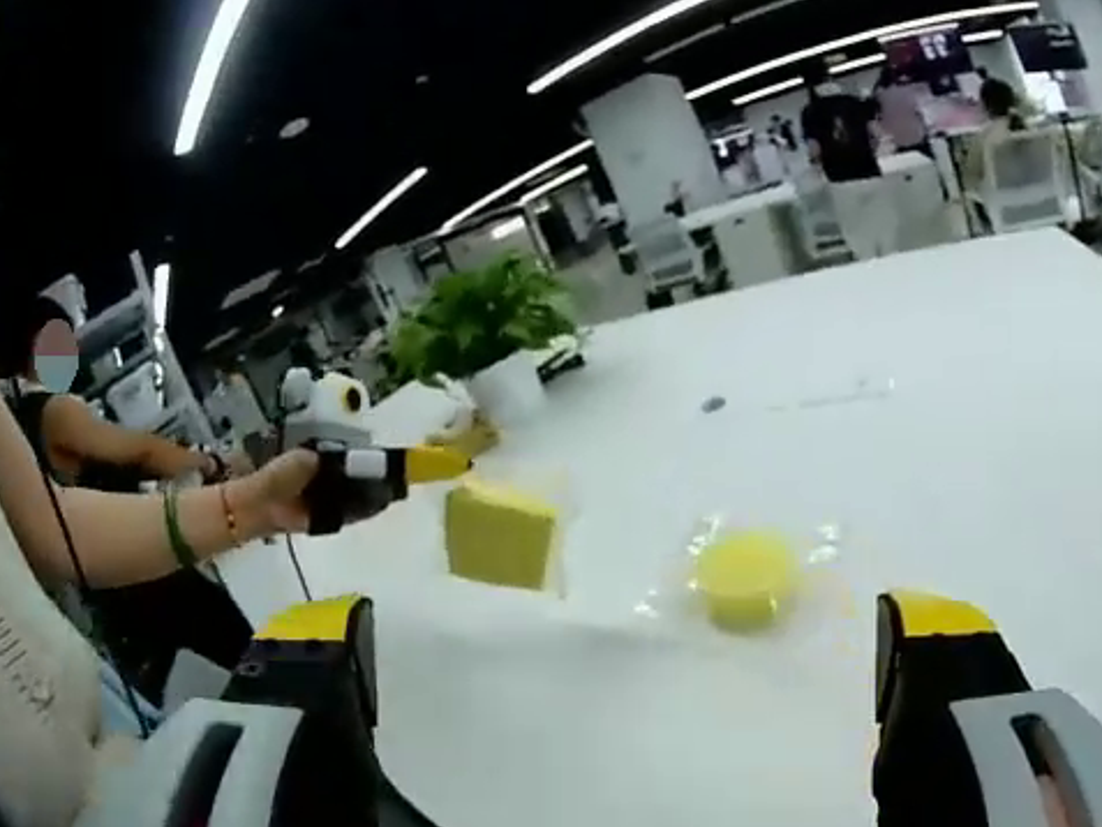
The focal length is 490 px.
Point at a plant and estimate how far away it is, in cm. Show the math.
Location: (484, 315)
Endpoints: (456, 274), (493, 364)
Size in pixels = √((493 - 456)² + (364 - 274)²) = 97 px
Actual size ≈ 18.4 cm
Depth = focal length × actual size / size in pixels = 490 × 18.4 / 97 = 92.9 cm
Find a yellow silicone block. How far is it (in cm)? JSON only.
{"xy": [497, 530], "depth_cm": 34.4}
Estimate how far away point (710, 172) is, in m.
5.489
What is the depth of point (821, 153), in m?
2.426
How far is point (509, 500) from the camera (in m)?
0.349
